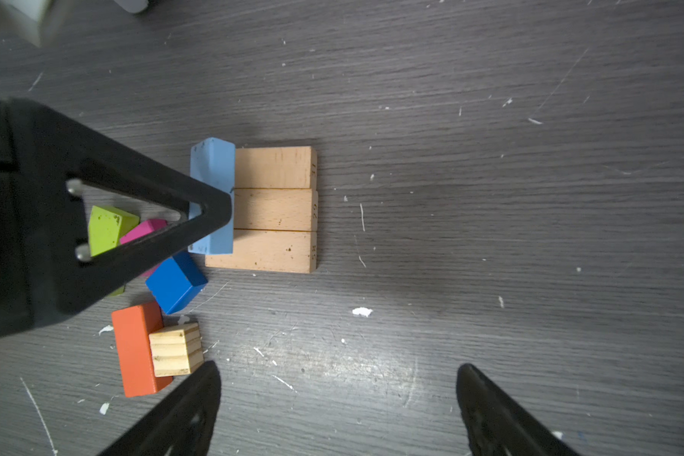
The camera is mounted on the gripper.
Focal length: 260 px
Turned upside down by a half turn, would the image show the matte orange bar at (137, 349) in its left half?
A) yes B) no
B
On which side should I place a label so it stays clear of the matte orange bar at (137, 349), right or left?
A) right B) left
A
